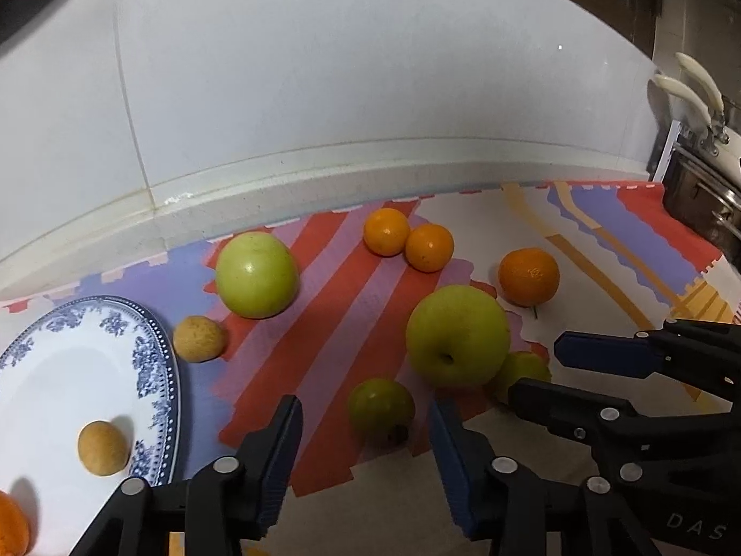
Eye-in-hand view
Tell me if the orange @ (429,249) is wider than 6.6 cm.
no
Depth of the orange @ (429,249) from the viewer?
roughly 20.2 cm
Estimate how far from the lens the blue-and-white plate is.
roughly 15.6 cm
